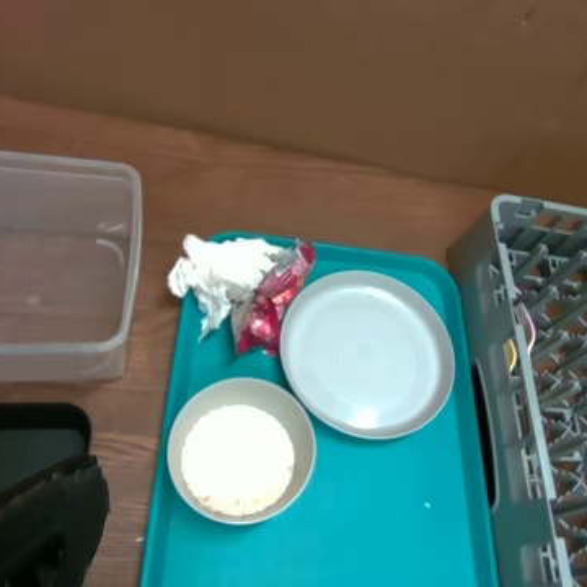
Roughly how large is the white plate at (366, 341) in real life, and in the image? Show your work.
True size: about 18.6 cm
Edge pixels: (281, 354), (452, 354)
Size in pixels = 452 - 281 = 171 px
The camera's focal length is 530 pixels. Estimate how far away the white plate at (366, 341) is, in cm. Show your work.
Distance = focal length * true size / size in pixels = 530 * 18.6 / 171 = 57.6 cm
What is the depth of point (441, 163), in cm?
70.1
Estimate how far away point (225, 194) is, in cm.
62.0
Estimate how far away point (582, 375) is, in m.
0.622
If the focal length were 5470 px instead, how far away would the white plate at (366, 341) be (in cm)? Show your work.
Distance = focal length * true size / size in pixels = 5470 * 18.6 / 171 = 595.0 cm
